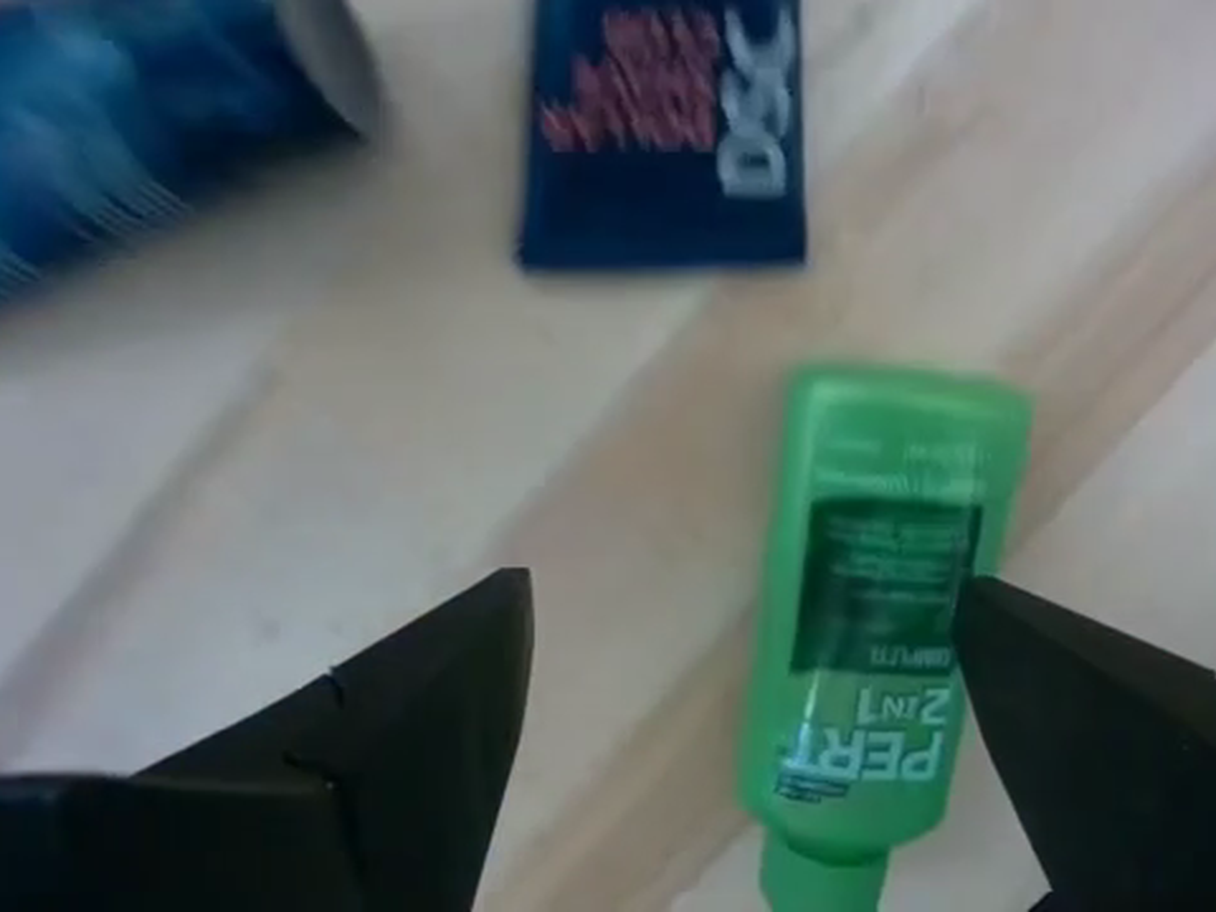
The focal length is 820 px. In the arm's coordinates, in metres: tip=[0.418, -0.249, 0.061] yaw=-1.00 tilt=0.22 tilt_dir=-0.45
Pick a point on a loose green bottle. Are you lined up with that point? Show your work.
Loose green bottle: pixel (867, 604)
Spot straight below the gripper: (685, 518)
Gap right in the picture: about 0.024 m
Gap up in the picture: about -0.007 m
Picture right, in the arm's axes = (cos(yaw), sin(yaw)) = (cos(-1.00), sin(-1.00)) = (0.540, -0.841)
Picture up, in the arm's axes = (-sin(yaw), cos(yaw)) = (0.841, 0.540)
Move = gap right * picture right + gap up * picture up = 0.024 * (0.540, -0.841) + (-0.007) * (0.841, 0.540) = (0.007, -0.024) m
Target = tip + move = (0.418, -0.249) + (0.007, -0.024) = (0.425, -0.273) m
Length of the move = sqrt(0.007^2 + (-0.024)^2) = 0.025 m
Lined up (within 0.02 m)? 0.025 >= 0.02, so no
